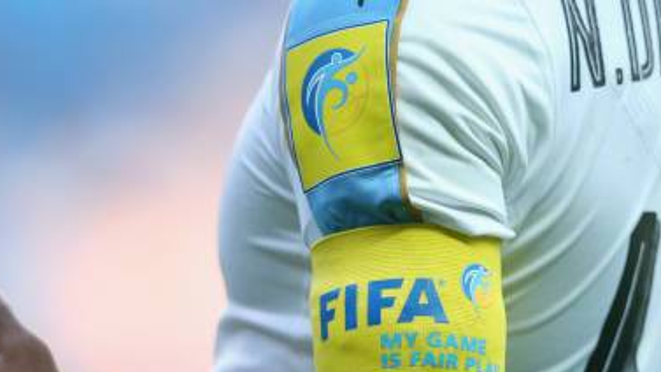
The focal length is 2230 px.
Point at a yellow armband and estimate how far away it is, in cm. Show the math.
Location: (407, 318)
Opposite edges: (311, 297), (504, 337)
Size in the image = √((504 − 311)² + (337 − 297)²) = 197 px
Physical size ≈ 12.0 cm
Depth = focal length × physical size ÷ size in the image = 2230 × 12.0 ÷ 197 = 135.8 cm
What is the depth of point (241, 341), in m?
1.610
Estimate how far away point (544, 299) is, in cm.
149.1
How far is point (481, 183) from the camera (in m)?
1.366
